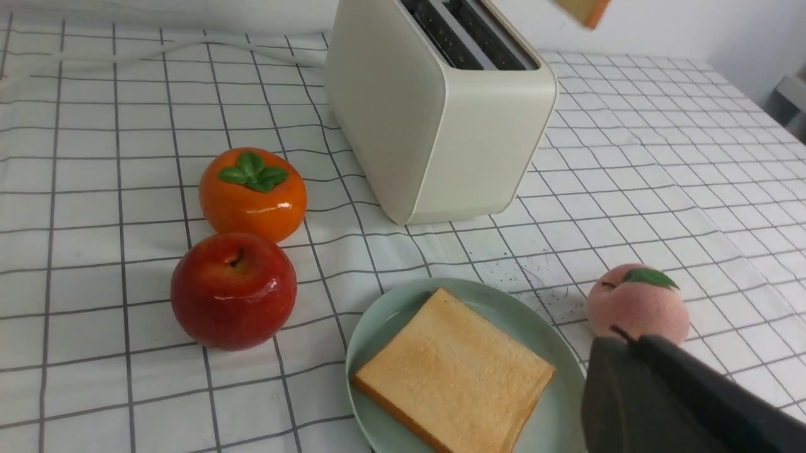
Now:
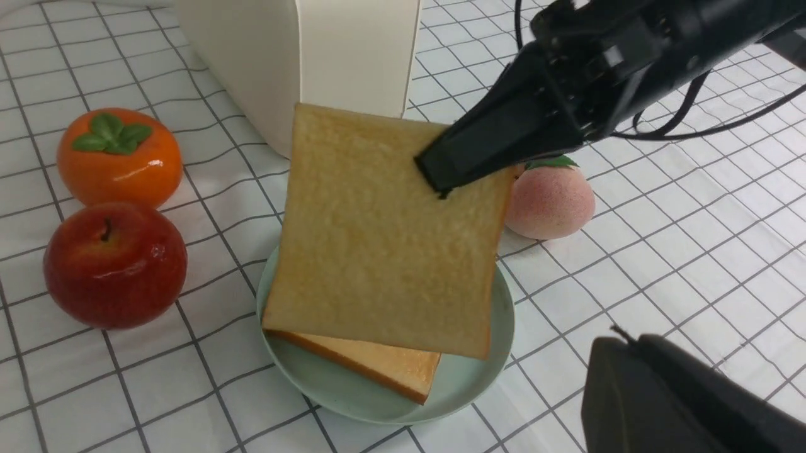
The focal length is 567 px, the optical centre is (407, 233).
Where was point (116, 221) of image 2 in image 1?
[247, 252]
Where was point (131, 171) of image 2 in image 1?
[263, 208]
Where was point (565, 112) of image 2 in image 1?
moved
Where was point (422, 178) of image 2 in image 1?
moved
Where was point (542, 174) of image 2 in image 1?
[642, 289]
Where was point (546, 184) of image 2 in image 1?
[645, 300]
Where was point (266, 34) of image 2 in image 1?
[407, 110]
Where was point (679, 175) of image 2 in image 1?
[773, 317]
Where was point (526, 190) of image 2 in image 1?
[623, 302]
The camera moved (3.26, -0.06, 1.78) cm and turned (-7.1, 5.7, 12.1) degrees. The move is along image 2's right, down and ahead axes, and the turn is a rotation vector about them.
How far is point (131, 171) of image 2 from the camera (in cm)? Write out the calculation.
Match in image 1: (263, 208)
Lens distortion: small
With the camera's turn undone = (263, 208) rotated by (7.1, -5.7, -12.1) degrees = (190, 174)
Shift in x = 190 − 131 = 59 px
Pixels from centre = 190 − 407 = -217 px
Depth = (focal length × move right − pixels from centre × move ahead) ÷ shift = (567 × 3.26 − (-217) × 1.78) ÷ 59 = (1848.42 − (-386.26)) ÷ 59 = 2234.68 ÷ 59 = 37.9 cm
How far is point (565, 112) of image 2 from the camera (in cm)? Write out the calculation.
Match in image 1: it moved, so can't triangulate
Depth by eye ≈ 24.6 cm
